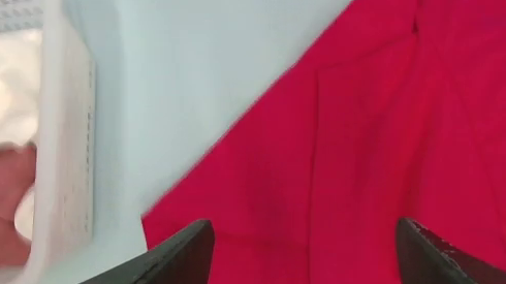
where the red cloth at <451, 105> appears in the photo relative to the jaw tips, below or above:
Above
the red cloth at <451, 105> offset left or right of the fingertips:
Right 5.1 in
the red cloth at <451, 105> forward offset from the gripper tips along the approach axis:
7.6 in
